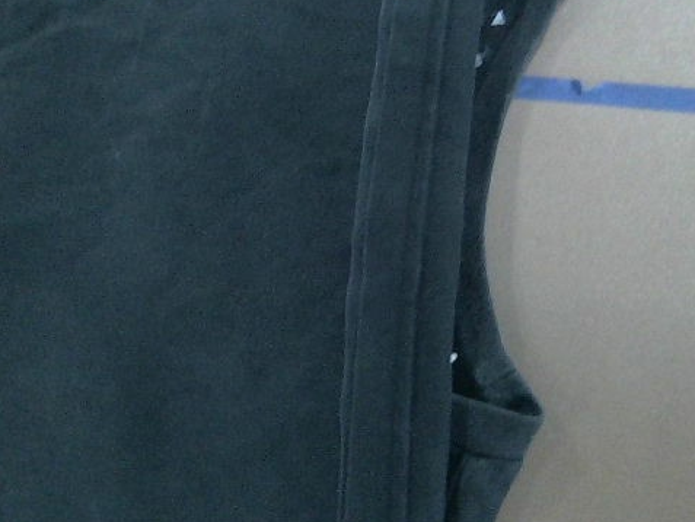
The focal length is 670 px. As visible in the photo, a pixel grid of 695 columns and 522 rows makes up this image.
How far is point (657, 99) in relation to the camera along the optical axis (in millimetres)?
245

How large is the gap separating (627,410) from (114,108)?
8.96 inches

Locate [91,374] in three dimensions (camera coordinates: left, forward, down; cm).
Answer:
(9.4, 25.2, 4.2)

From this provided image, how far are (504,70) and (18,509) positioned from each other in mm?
238

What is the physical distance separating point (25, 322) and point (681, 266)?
243 millimetres

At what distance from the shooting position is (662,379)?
22.1cm

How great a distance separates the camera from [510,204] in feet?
0.806

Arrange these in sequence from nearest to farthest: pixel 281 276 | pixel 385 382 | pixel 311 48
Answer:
pixel 385 382 < pixel 281 276 < pixel 311 48

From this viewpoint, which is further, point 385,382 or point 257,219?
point 257,219

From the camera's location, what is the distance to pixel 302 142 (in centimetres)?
26.0

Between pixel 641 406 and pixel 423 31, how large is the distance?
0.159 metres

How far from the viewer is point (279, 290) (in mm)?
247

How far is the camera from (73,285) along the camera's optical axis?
0.264 m

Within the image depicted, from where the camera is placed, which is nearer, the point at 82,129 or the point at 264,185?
the point at 264,185

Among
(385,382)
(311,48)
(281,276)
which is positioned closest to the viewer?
(385,382)

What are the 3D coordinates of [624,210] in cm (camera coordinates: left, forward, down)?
(-9.9, 23.7, -1.8)

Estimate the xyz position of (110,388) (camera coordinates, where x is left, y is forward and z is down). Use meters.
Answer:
(0.086, 0.249, 0.046)

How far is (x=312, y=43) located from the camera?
271 mm

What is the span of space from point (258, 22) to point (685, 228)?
0.600 feet

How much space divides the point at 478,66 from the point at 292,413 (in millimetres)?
147

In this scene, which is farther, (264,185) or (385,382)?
(264,185)

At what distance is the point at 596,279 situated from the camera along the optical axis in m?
0.233

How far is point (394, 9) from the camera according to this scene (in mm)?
266
